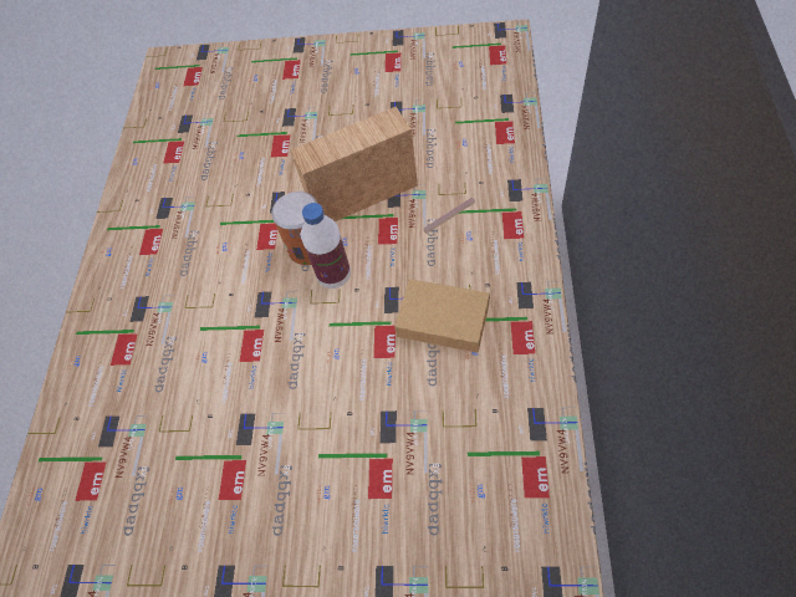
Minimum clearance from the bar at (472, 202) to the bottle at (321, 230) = 140 mm
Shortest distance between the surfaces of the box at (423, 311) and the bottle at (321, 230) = 105 mm
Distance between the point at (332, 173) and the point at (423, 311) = 266 mm
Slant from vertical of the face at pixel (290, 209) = 90 deg
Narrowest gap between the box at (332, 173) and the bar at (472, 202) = 85 mm
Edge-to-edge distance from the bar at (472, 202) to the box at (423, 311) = 111 mm
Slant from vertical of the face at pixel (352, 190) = 0 deg
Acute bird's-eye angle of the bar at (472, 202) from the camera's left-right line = 35 deg
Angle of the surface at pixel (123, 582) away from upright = 90 deg
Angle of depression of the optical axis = 59 deg
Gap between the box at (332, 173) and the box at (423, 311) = 187 mm
